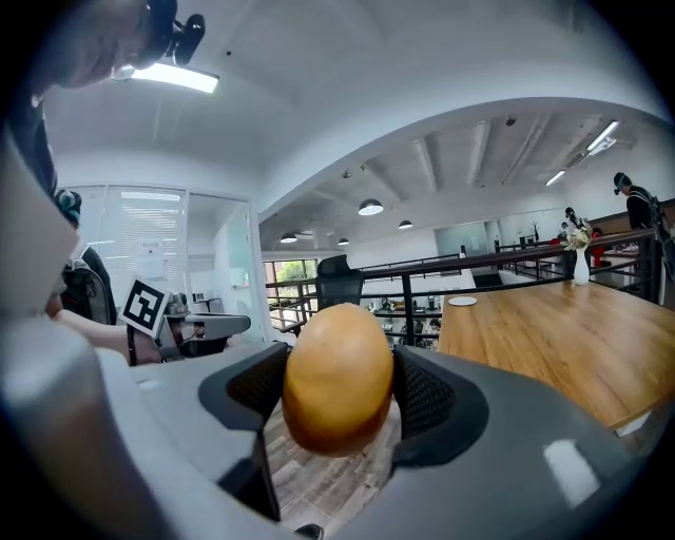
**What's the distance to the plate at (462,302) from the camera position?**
0.73 m

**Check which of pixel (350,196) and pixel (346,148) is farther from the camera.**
pixel (350,196)

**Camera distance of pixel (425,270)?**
1.12 m

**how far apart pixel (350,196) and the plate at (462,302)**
5.27 m

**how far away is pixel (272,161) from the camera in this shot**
2.23 m

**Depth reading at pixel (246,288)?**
2.27 m

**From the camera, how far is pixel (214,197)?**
1.85 m

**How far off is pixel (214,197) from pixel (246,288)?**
1.46 m

